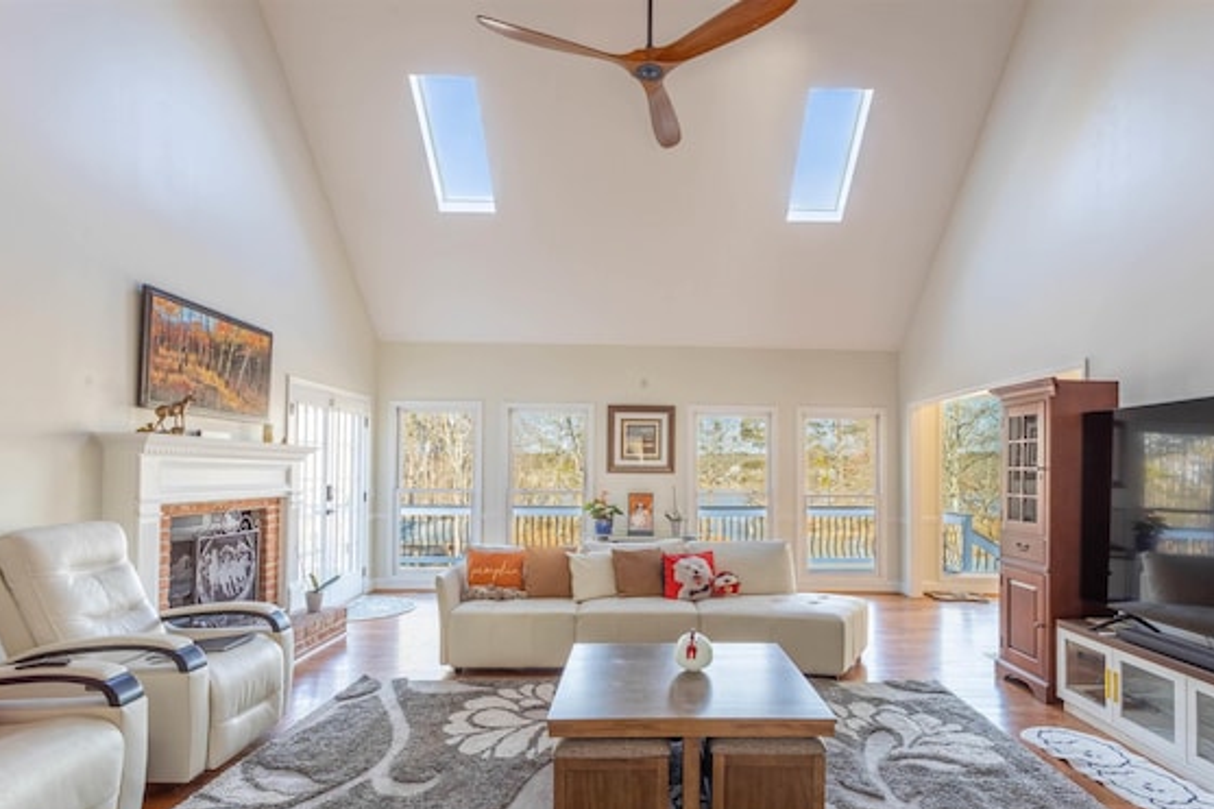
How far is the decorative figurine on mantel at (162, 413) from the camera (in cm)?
362.2
